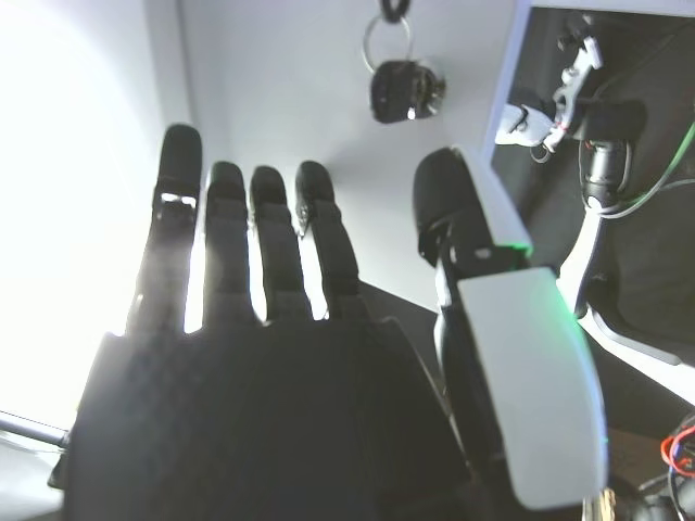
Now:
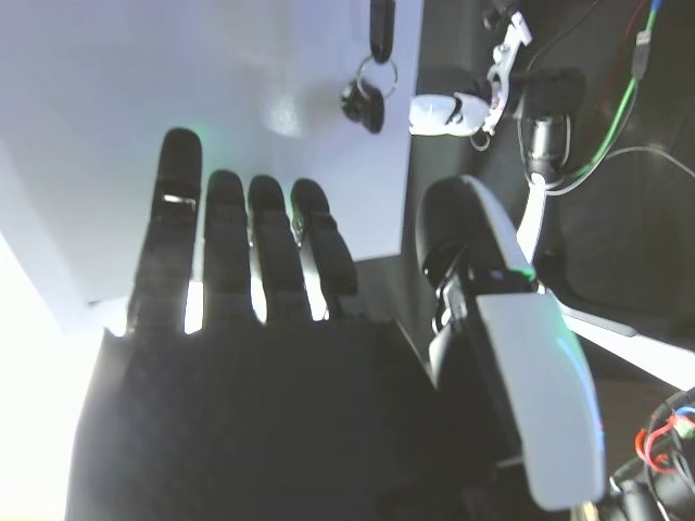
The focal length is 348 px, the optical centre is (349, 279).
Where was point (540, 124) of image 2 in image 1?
[600, 150]
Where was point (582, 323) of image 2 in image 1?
[625, 349]
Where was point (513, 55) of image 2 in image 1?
[581, 80]
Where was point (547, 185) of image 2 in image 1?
[603, 208]
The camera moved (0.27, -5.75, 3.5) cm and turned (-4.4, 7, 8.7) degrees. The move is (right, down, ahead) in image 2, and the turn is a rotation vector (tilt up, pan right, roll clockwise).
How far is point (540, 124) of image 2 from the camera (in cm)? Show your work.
Match in image 1: (600, 150)
Lens distortion: too large to triangulate
Depth ≈ 44.8 cm
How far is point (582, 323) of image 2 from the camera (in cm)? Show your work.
Match in image 1: (625, 349)
Lens distortion: too large to triangulate
Depth ≈ 47.4 cm
